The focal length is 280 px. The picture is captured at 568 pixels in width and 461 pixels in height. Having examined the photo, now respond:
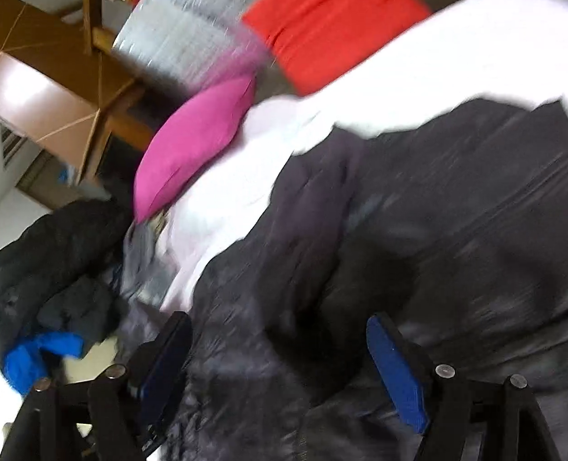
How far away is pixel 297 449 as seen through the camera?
6.59 inches

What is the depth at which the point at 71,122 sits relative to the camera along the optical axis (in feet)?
2.411

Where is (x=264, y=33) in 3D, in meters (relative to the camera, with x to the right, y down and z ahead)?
(-0.050, -0.545, 0.635)

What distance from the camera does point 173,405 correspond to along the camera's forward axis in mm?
295

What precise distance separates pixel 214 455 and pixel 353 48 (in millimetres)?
727

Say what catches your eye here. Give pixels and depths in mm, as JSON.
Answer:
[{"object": "jacket", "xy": [454, 236], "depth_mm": 166}]

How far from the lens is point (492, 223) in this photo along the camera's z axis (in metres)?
0.144

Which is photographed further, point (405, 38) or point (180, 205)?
point (180, 205)

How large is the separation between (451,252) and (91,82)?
1.100 metres

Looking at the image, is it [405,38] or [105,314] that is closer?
[405,38]

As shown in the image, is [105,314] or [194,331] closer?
[194,331]

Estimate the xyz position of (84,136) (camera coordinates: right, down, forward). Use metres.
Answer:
(-0.719, -0.349, 0.785)

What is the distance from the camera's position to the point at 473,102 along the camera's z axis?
18.8cm

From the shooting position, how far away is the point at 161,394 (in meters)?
0.074

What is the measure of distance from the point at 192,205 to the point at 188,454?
0.526 metres

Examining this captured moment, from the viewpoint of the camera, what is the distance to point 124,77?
0.806 meters

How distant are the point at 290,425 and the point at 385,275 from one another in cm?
14.2

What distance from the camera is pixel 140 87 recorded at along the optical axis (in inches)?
32.81
